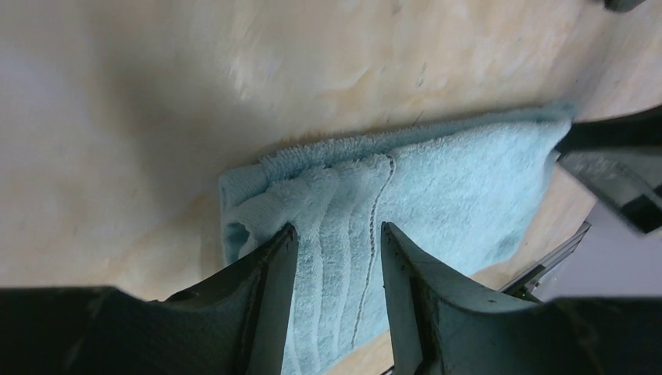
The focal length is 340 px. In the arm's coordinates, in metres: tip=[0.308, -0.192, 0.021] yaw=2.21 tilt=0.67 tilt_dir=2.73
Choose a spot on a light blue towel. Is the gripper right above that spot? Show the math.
Light blue towel: pixel (449, 179)
Spot straight below the gripper: (330, 225)
Error right in the image ≈ 0.078 m
Error up in the image ≈ 0.001 m
Image right, in the arm's axes = (cos(yaw), sin(yaw)) = (cos(2.21), sin(2.21)) = (-0.597, 0.803)
Image up, in the arm's axes = (-sin(yaw), cos(yaw)) = (-0.803, -0.597)
Move = error right × image right + error up × image up = 0.078 × (-0.597, 0.803) + 0.001 × (-0.803, -0.597) = (-0.047, 0.062) m
New position = tip + move = (0.308, -0.192) + (-0.047, 0.062) = (0.261, -0.130) m
Length of the move = √((-0.047)² + 0.062²) = 0.078 m
Lined up (within 0.02 m)? 0.078 ≥ 0.02, so no
